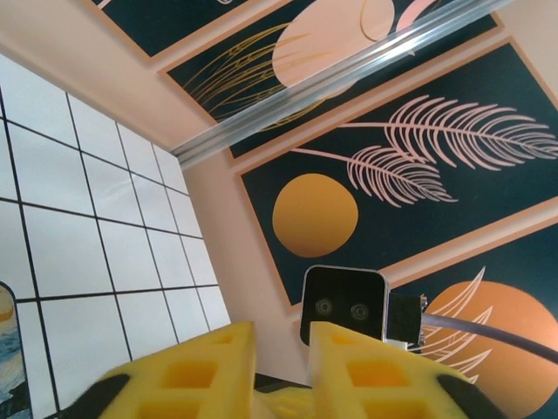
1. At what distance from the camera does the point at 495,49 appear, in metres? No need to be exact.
Maybe 0.68 metres.
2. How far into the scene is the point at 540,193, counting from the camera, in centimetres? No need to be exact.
It's 62 centimetres away.
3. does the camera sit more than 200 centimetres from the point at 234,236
No
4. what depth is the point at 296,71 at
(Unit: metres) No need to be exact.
0.71 metres, roughly.
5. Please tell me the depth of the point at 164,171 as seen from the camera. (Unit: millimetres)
Around 677 millimetres.
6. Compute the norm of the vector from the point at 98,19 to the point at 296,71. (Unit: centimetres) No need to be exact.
Approximately 38 centimetres.
